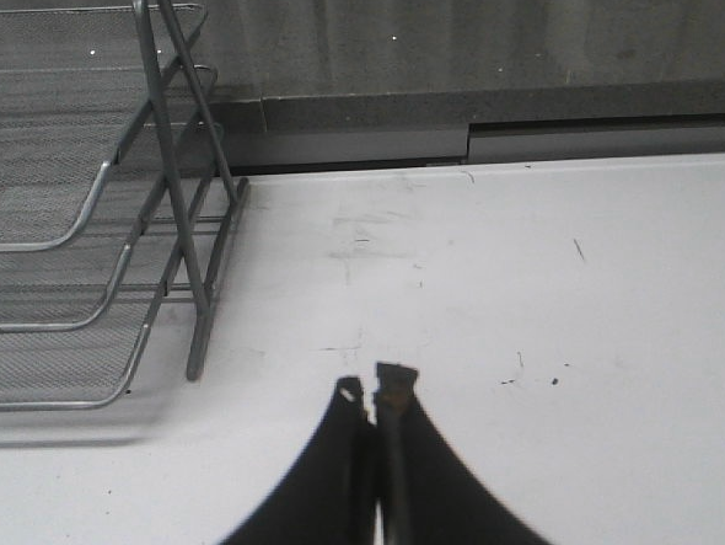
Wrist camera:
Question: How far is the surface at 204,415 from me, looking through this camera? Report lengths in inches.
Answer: ~17.6 in

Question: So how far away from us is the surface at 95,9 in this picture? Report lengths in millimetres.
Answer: ~577 mm

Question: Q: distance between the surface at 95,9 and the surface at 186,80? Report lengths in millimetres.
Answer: ~164 mm

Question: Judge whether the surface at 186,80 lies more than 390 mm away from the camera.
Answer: Yes

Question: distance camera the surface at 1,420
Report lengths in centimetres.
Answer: ~45.0 cm

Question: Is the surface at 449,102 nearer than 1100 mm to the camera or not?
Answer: Yes

